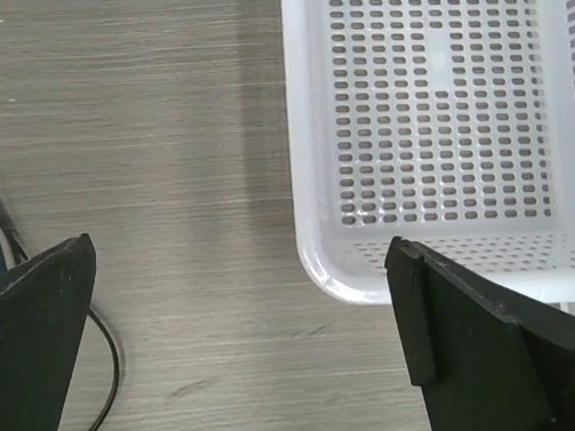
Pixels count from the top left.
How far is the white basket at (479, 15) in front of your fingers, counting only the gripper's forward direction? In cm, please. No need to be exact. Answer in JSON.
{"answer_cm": 30}
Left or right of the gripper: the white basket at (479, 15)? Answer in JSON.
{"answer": "right"}
